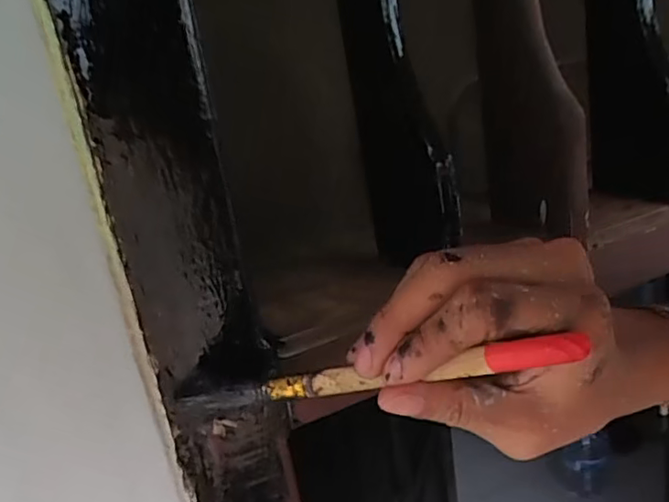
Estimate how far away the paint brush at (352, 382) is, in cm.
22.8
